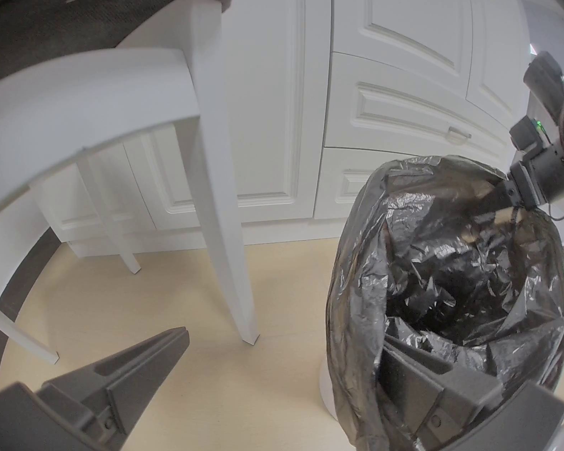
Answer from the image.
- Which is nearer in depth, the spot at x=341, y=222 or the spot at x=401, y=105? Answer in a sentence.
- Comparing the spot at x=341, y=222 with the spot at x=401, y=105, the nearer to the camera is the spot at x=401, y=105.
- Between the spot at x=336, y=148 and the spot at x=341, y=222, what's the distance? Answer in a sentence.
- The spot at x=341, y=222 lies at a distance from the spot at x=336, y=148 of about 212 millimetres.
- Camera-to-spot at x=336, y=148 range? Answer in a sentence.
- The range from the camera to the spot at x=336, y=148 is 369 millimetres.
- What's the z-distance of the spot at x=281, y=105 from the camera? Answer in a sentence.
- The distance from the camera to the spot at x=281, y=105 is 303 millimetres.
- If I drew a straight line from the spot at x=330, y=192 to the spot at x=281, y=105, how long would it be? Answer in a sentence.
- The distance from the spot at x=330, y=192 to the spot at x=281, y=105 is 223 millimetres.
